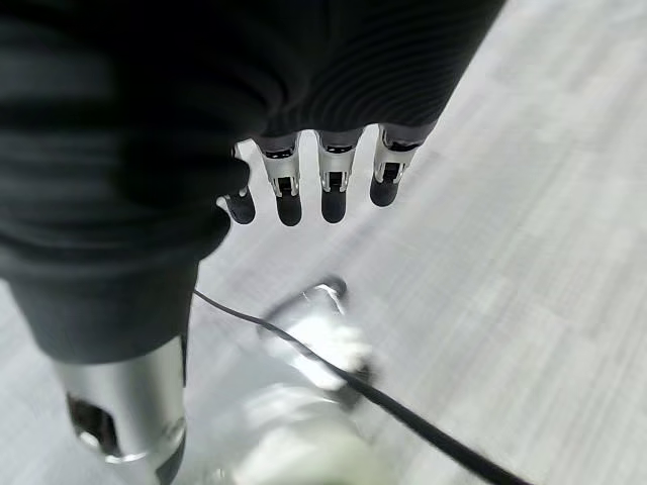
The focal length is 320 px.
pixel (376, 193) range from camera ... 19 cm
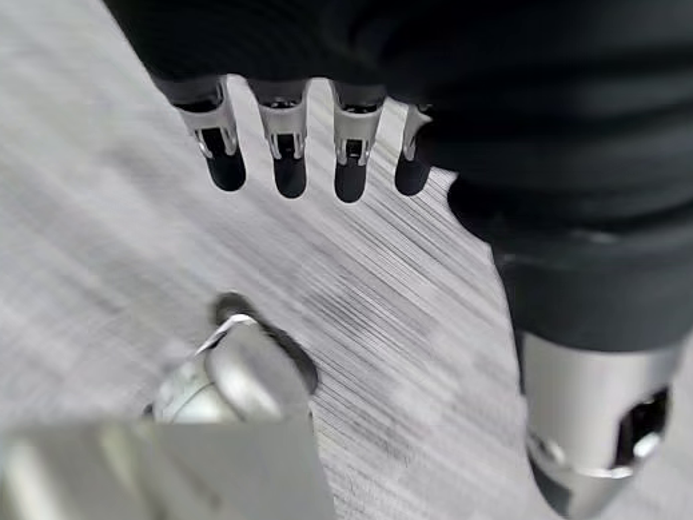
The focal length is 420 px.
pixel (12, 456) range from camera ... 13 cm
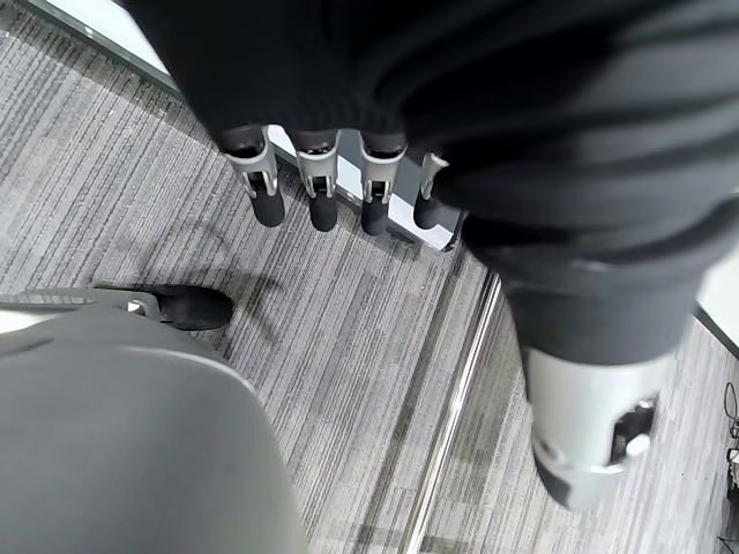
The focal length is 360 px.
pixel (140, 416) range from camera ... 14 cm
